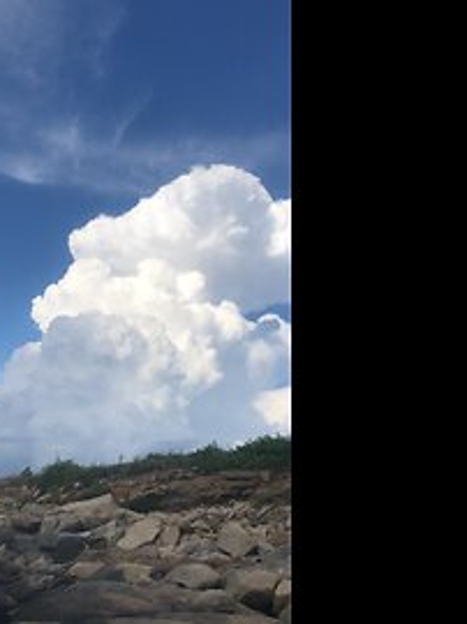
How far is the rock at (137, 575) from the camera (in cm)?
548.0
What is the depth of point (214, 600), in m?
4.482
